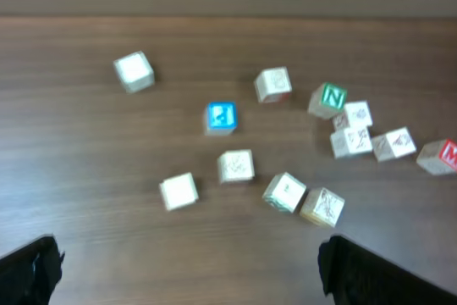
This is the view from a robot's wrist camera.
The approach-axis offset between the TCP and the pale wooden cube at (441, 158) is 0.217 m.
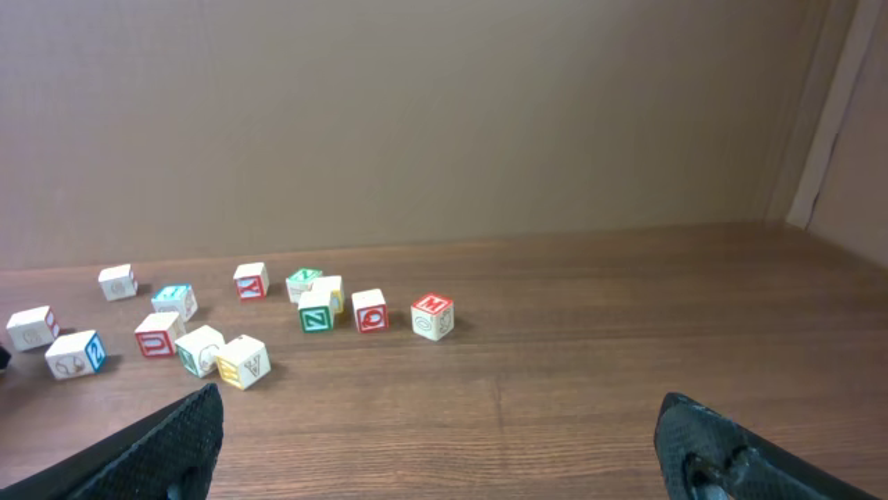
The approach-axis offset between the TCP and the pale wooden cube at (75, 354) is 0.244 m.
